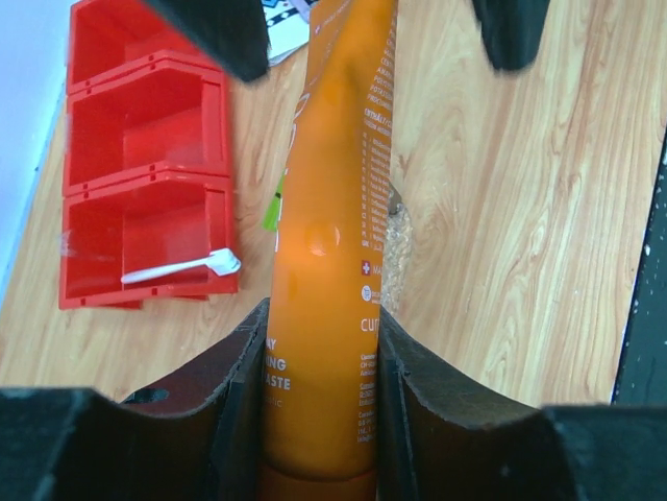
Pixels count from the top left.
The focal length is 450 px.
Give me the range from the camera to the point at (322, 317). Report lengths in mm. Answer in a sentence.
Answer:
Seen from the camera, the point at (322, 317) lies at a depth of 94 mm.
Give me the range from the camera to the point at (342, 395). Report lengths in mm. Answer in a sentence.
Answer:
Seen from the camera, the point at (342, 395) lies at a depth of 94 mm.
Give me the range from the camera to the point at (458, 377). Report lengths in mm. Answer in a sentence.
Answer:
Seen from the camera, the point at (458, 377) lies at a depth of 86 mm.
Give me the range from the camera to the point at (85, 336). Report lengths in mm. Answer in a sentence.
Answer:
Seen from the camera, the point at (85, 336) lies at a depth of 536 mm.
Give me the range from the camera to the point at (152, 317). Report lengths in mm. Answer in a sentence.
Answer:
Seen from the camera, the point at (152, 317) lies at a depth of 505 mm.
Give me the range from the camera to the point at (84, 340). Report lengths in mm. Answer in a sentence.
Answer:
Seen from the camera, the point at (84, 340) lies at a depth of 535 mm.
